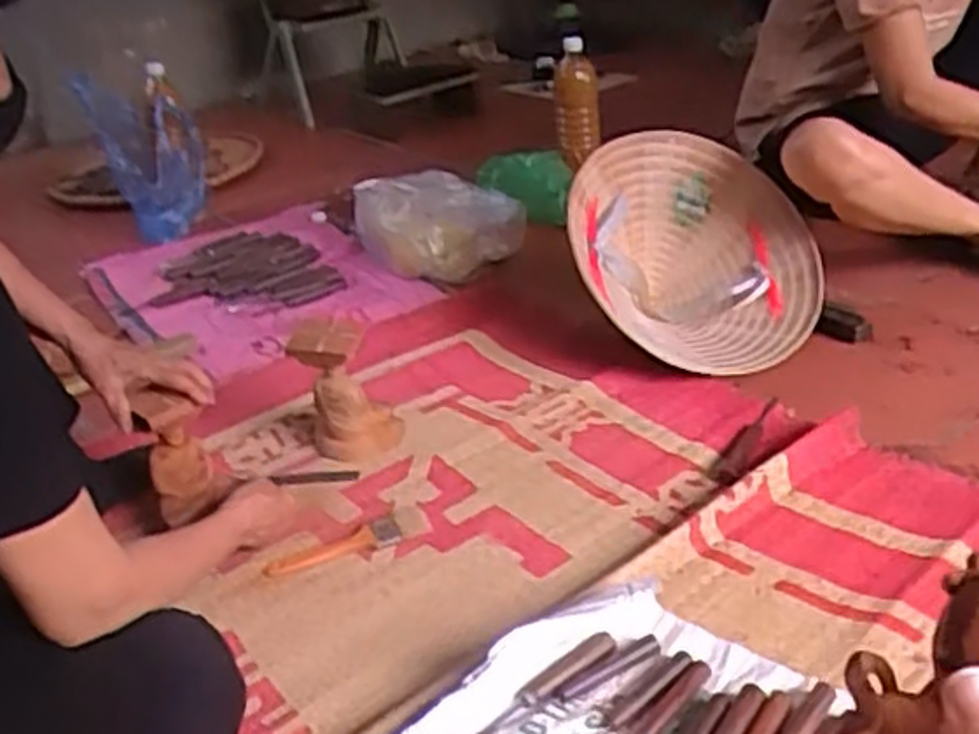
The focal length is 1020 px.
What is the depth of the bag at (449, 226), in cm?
168.7
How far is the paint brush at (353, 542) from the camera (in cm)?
112.5
